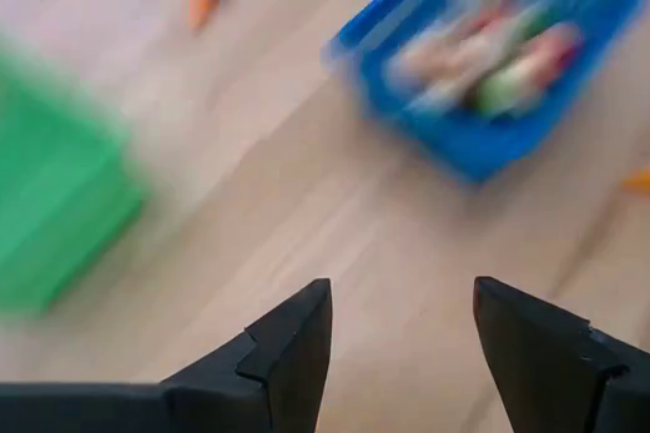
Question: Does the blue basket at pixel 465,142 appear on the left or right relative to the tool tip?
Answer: The blue basket at pixel 465,142? right.

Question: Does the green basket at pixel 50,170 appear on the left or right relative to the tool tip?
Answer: The green basket at pixel 50,170? left.

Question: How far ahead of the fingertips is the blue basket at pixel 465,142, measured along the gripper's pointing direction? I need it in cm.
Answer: 9.3cm or so.

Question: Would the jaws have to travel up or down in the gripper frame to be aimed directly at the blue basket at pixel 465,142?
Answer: You'd move up.

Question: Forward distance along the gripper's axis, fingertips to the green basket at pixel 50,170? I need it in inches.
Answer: 5.9in more.

